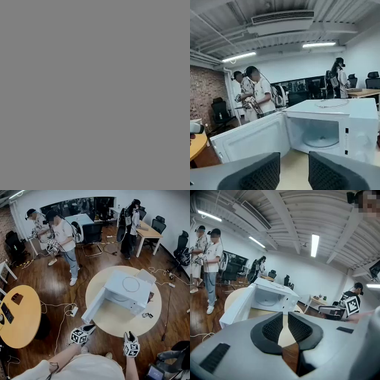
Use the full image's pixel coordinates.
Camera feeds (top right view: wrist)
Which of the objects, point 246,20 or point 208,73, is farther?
point 208,73

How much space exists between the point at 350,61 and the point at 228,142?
15.470ft

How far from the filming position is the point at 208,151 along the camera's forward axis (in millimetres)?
1932

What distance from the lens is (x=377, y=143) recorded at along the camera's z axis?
403 mm

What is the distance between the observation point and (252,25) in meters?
2.37

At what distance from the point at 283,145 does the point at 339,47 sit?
16.031 ft

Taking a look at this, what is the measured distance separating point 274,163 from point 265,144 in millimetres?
424

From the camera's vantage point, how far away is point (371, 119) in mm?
248

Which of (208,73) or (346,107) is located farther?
(208,73)

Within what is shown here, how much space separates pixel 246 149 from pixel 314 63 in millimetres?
4629

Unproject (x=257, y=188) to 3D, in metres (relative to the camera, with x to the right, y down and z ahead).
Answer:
(-0.024, 0.074, 0.065)

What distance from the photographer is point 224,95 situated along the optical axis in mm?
4457

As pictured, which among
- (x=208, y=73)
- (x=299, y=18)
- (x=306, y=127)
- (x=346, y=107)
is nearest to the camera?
(x=346, y=107)

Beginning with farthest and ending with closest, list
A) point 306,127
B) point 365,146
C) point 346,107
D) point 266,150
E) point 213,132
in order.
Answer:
point 213,132 → point 306,127 → point 266,150 → point 346,107 → point 365,146

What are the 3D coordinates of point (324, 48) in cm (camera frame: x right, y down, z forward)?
(166.9, -202.8, 410.0)

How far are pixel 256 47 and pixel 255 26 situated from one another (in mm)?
1804

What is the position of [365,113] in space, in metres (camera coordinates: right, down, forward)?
(0.270, 0.062, 0.289)

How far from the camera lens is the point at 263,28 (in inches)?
95.04

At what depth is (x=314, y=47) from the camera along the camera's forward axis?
411.9 centimetres

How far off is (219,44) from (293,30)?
231.1 centimetres

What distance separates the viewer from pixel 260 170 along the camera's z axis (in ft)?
0.23

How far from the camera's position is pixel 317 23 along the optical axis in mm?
2891

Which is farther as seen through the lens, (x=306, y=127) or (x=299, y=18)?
(x=299, y=18)
